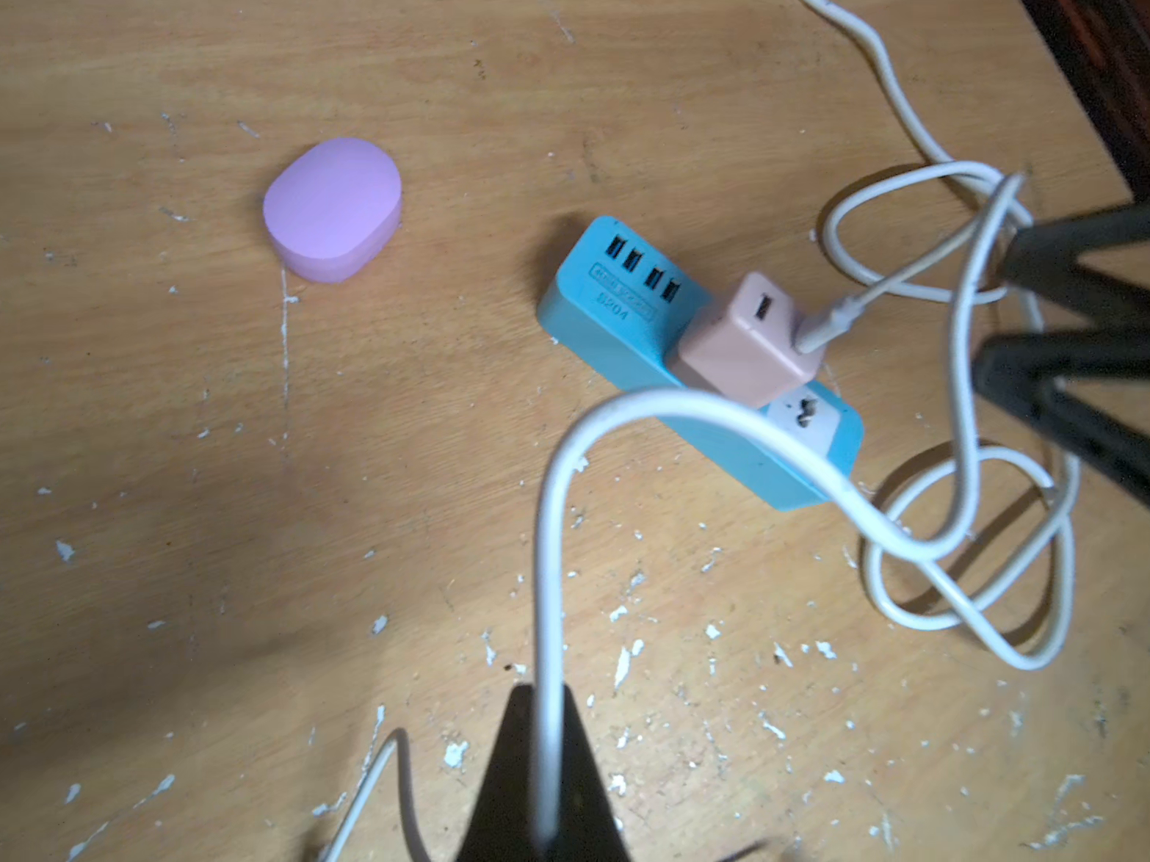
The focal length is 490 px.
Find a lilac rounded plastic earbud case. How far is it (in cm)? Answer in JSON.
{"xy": [335, 210], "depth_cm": 19.7}
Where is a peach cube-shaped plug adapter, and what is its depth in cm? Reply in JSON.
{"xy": [742, 347], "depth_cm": 17.8}
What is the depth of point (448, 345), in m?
0.222
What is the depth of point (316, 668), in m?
0.179
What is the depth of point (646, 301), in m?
0.219
